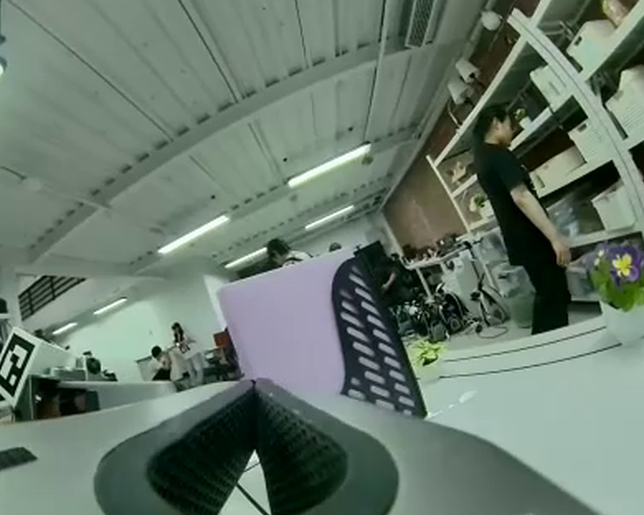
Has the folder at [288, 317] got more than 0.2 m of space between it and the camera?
Yes
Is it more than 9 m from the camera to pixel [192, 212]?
No
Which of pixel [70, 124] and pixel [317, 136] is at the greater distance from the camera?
Pixel [317, 136]
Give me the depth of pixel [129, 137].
1.73 m
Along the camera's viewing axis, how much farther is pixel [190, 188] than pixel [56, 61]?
2.26 m
